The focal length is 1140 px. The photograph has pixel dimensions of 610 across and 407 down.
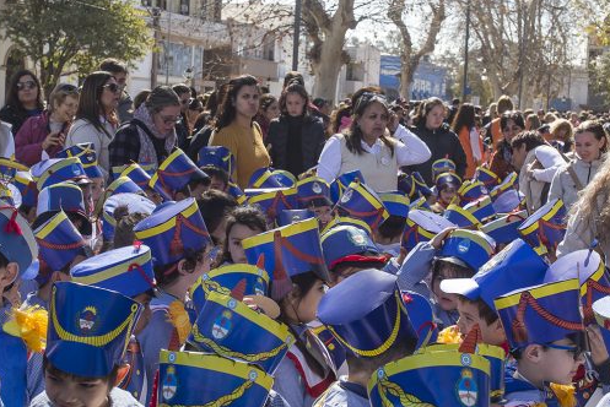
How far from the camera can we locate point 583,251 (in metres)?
4.67

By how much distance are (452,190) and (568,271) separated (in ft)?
21.2

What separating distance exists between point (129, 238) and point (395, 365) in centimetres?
320

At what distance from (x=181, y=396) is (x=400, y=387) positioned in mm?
530

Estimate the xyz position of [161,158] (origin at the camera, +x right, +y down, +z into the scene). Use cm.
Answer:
(-110, -34, 873)

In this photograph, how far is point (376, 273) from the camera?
3689mm

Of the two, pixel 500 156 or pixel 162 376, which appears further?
pixel 500 156

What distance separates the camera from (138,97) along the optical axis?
1099 centimetres

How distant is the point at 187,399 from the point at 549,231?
4.70m

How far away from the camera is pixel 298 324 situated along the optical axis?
4471 mm

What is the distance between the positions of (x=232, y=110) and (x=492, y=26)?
3411cm

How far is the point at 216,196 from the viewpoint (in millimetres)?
6359

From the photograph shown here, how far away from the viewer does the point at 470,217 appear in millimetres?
7159

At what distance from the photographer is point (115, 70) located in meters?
9.39

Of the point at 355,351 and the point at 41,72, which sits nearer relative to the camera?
the point at 355,351

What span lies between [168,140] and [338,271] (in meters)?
3.97

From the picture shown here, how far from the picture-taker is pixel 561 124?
45.2ft

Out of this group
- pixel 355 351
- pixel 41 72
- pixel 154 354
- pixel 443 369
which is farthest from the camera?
pixel 41 72

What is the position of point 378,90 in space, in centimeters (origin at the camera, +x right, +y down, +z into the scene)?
(64, -98, 987)

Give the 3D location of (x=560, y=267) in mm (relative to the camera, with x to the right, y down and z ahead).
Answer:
(970, 245, 4340)

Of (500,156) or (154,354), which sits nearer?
(154,354)

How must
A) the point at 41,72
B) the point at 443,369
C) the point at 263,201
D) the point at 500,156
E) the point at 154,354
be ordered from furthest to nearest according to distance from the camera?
the point at 41,72
the point at 500,156
the point at 263,201
the point at 154,354
the point at 443,369

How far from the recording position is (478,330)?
4082 millimetres
